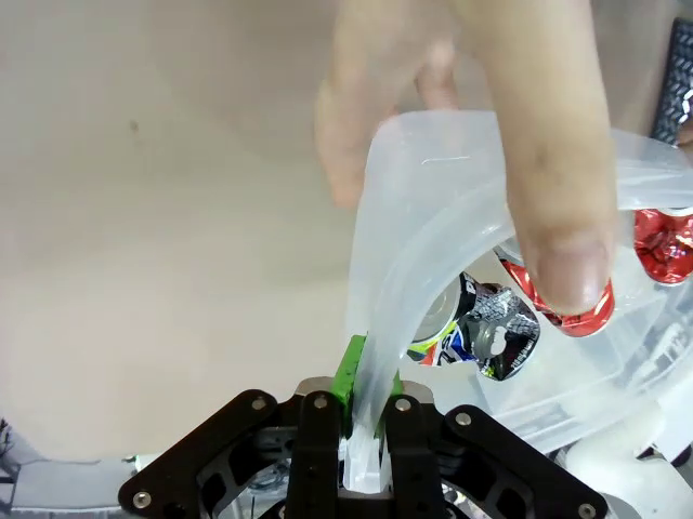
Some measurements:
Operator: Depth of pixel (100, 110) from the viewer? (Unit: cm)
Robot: Approximately 21.5 centimetres
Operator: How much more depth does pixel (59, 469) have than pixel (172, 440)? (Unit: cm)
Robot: Approximately 111.9 centimetres
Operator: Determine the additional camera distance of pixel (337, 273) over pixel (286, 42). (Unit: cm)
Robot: Approximately 15.7 centimetres
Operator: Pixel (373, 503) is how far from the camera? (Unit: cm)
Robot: Approximately 7.5 centimetres
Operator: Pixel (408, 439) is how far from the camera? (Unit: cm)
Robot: Approximately 9.3 centimetres
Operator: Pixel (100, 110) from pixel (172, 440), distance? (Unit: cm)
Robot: Approximately 40.7 centimetres
